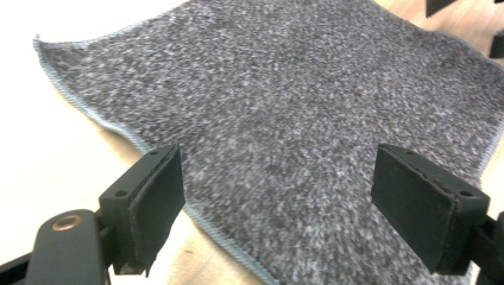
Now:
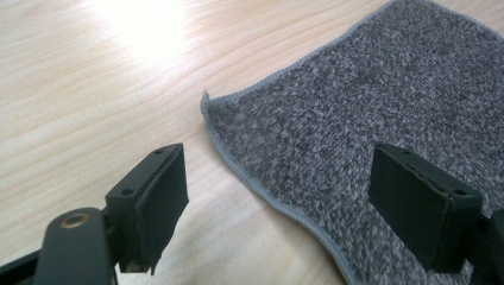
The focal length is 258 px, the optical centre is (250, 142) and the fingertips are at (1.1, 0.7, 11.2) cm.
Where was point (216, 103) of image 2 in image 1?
[59, 46]
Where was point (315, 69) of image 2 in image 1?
[172, 17]
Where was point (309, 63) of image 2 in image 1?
[169, 14]
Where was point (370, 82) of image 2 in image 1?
[227, 27]
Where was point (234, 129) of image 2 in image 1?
[79, 69]
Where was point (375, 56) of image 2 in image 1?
[238, 7]
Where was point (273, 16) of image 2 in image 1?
out of view
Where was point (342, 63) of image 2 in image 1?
[201, 12]
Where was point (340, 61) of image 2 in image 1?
[199, 10]
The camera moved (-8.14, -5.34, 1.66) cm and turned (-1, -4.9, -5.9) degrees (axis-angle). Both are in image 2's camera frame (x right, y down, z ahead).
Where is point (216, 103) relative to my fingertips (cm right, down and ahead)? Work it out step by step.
Match in image 1: (59, 46)
Lens distortion: small
Corrected for the turn = (59, 46) rotated by (1, 4.9, 5.9) degrees = (100, 29)
Parallax in x = 100 - 216 = -116 px
Pixels from centre = 100 - 250 = -150 px
Depth = (focal length * move right - pixels from centre * move ahead) / parallax = (258 * (-8.14) - (-150) * 1.66) / (-116) = (-2100.12 - (-249)) / (-116) = -1851.12 / (-116) = 16.0 cm
Right of the camera = (x - centre x) * depth / focal length = (216 - 250) * 16.0 / 258 = -2.1 cm
Down from the camera = (y - centre y) * depth / focal length = (103 - 142) * 16.0 / 258 = -2.4 cm
From the fingertips = (right, down, depth) - fingertips = (-2.1, -2.4, 16.0) - (1.1, 0.7, 11.2) = (-3.2, -3.1, 4.8) cm
Would closing now pinch that exact spot? no
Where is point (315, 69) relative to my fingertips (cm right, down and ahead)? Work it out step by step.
Match in image 1: (172, 17)
Lens distortion: small
Corrected for the turn = (172, 17) rotated by (1, 4.9, 5.9) degrees = (208, 8)
Parallax in x = 208 - 315 = -107 px
Pixels from centre = 208 - 250 = -42 px
Depth = (focal length * move right - pixels from centre * move ahead) / parallax = (258 * (-8.14) - (-42) * 1.66) / (-107) = (-2100.12 - (-69.72)) / (-107) = -2030.4 / (-107) = 19.0 cm
Right of the camera = (x - centre x) * depth / focal length = (315 - 250) * 19.0 / 258 = 4.8 cm
Down from the camera = (y - centre y) * depth / focal length = (69 - 142) * 19.0 / 258 = -5.4 cm
From the fingertips = (right, down, depth) - fingertips = (4.8, -5.4, 19.0) - (1.1, 0.7, 11.2) = (3.7, -6.1, 7.8) cm
Would closing now pinch that exact spot? no
